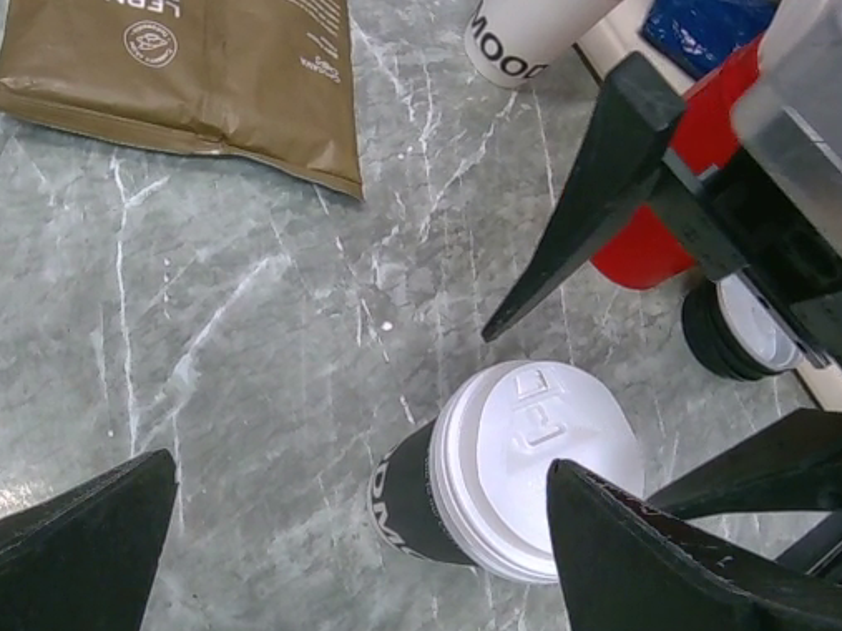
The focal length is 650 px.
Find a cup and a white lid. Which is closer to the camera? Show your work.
Cup: at (520, 30), depth ~ 43.5 cm
White lid: at (523, 414), depth ~ 25.4 cm
Depths: 25.4 < 43.5
Closer: white lid
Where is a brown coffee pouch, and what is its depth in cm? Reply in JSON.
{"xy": [176, 72], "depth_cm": 33.7}
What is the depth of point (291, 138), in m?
0.366
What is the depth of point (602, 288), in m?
0.476
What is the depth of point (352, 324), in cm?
37.8
